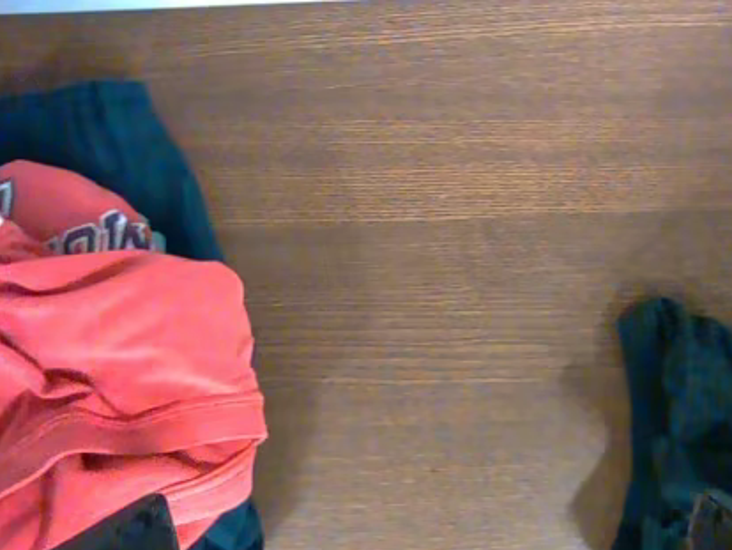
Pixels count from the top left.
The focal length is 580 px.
Operator: For someone behind the camera facing the same way, is the cloth at (64, 404) on their left-hand side?
Robot: yes
Operator: If something struck the black garment at (87, 129) on its right as seen in the photo, would the black garment at (87, 129) move toward the edge or the middle of the frame?
Robot: the edge
